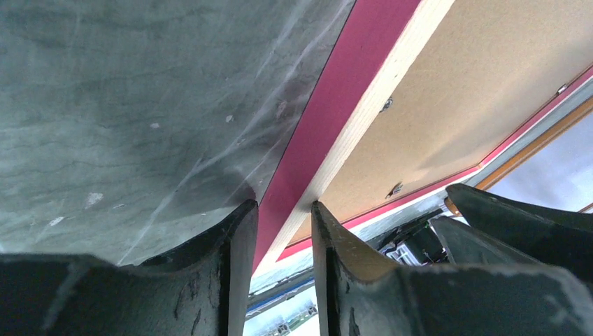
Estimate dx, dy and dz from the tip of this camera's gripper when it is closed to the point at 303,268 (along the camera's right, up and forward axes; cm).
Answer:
(1.5, -10.0, 21.1)

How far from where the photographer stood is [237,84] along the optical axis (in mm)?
89

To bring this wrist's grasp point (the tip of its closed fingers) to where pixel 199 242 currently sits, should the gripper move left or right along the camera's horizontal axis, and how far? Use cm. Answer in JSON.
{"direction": "left", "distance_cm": 2.3}

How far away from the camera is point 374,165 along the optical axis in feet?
0.59

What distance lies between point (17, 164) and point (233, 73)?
0.190 feet

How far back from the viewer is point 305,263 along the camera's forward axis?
0.35m

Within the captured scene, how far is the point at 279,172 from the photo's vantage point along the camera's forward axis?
0.463 feet

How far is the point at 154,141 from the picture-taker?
9.0cm

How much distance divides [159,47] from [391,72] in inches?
2.59

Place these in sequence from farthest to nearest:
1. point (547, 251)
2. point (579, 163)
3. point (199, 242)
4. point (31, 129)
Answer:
1. point (579, 163)
2. point (547, 251)
3. point (199, 242)
4. point (31, 129)

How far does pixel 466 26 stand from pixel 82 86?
131mm

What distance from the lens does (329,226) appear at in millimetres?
105

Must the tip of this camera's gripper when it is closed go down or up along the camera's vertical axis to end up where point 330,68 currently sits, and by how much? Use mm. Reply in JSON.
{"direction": "up", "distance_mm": 52}

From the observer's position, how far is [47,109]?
6.6cm

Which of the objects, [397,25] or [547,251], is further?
[547,251]

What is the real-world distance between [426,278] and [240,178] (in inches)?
4.19

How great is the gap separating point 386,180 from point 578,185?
67.2 centimetres

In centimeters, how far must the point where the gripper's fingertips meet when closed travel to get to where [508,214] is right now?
17.7

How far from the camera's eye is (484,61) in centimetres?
15.1

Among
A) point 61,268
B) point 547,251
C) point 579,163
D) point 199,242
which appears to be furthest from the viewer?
point 579,163

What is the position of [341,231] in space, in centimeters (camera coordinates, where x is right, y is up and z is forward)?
(1.5, -2.0, 10.0)

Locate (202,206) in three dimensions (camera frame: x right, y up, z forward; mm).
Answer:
(-41, -16, 133)

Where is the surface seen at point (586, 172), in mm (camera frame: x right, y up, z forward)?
(599, -5, 615)

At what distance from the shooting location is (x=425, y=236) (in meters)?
0.59

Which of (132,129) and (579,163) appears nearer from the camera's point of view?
(132,129)

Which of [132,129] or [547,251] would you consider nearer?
[132,129]
